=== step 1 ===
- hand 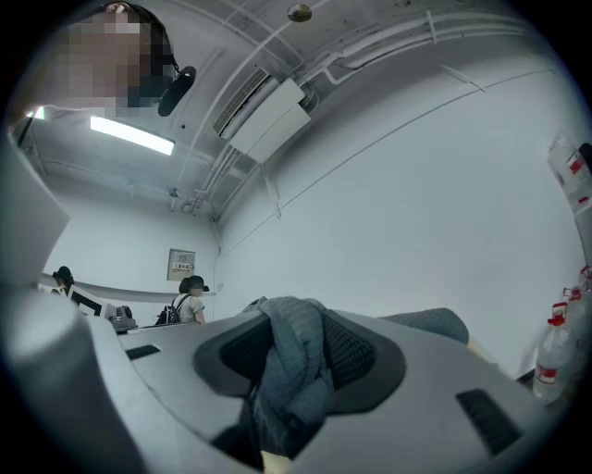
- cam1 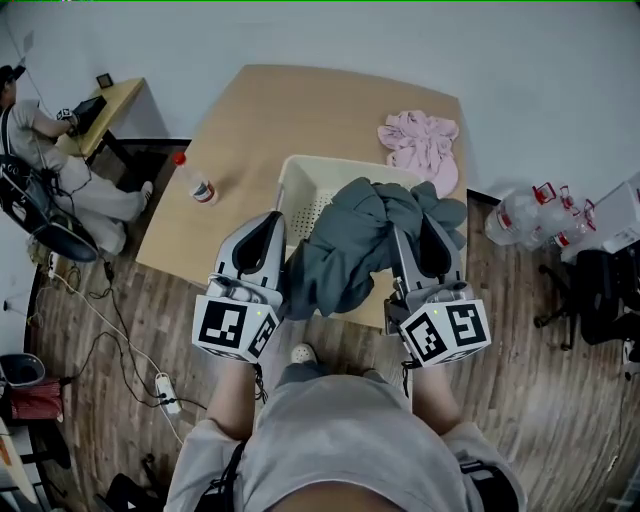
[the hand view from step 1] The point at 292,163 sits 1.65 m from the camera.
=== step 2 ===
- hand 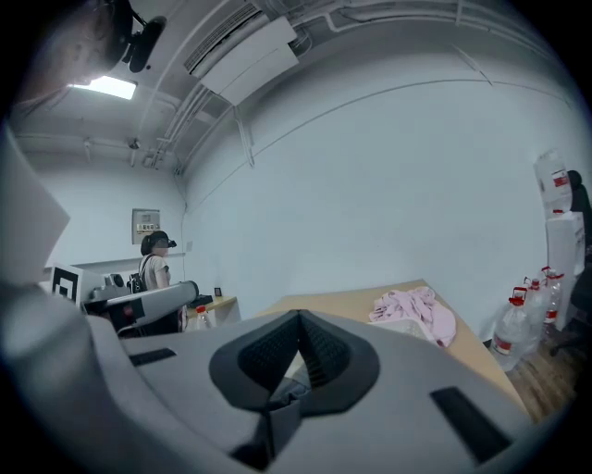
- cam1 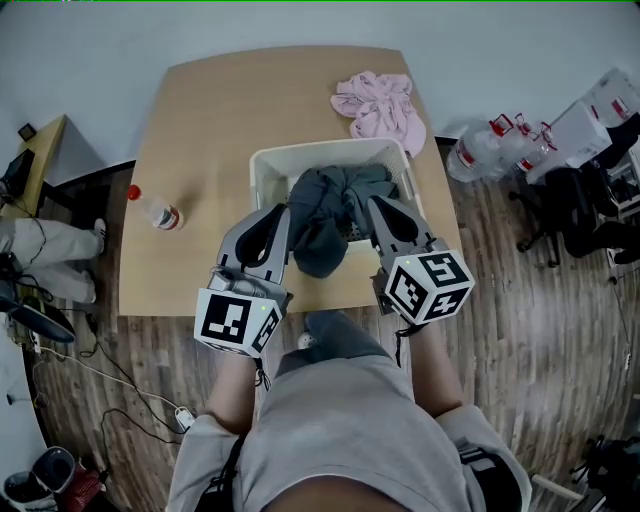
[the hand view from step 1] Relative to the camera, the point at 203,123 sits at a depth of 1.13 m.
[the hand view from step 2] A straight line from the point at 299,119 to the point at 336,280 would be 1.42 m long.
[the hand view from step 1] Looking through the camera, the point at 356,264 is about 0.96 m away.
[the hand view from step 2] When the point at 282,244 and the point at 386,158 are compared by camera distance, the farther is the point at 282,244.
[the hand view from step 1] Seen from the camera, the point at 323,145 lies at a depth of 1.38 m.
